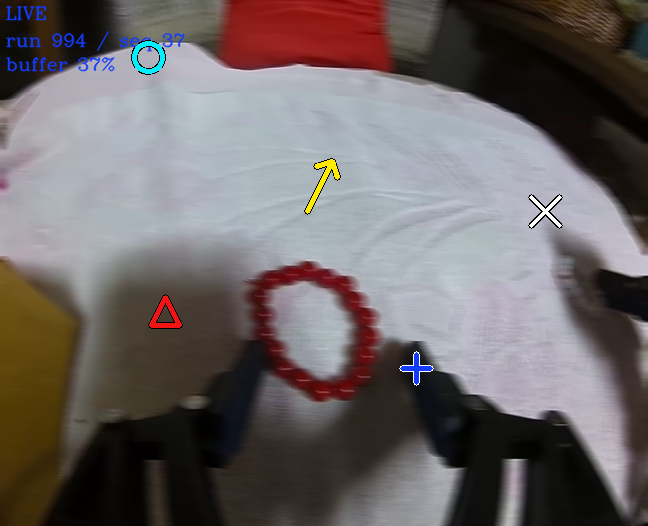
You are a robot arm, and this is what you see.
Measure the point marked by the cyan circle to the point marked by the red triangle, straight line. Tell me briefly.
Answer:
About 45.5 cm apart.
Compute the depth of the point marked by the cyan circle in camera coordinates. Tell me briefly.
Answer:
The camera is 31.5 cm from the point marked by the cyan circle.
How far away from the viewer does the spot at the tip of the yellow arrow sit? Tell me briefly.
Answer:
21.1 cm from the camera.
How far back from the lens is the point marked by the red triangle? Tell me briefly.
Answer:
That's 12.8 cm.
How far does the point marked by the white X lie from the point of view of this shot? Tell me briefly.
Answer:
Close to 22.2 cm.
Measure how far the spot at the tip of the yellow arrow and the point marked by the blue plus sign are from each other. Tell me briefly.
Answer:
Roughly 16.3 cm in a straight line.
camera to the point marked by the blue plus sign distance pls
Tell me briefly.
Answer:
Maybe 10.2 cm.
